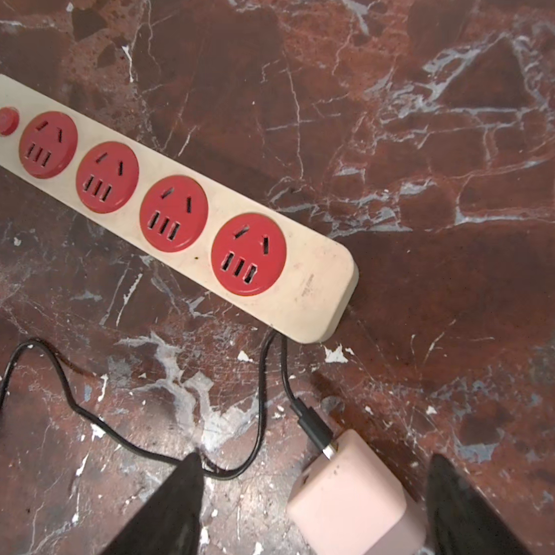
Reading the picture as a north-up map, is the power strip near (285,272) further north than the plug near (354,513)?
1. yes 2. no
1

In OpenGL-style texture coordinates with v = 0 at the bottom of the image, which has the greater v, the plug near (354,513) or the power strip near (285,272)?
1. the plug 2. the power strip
2

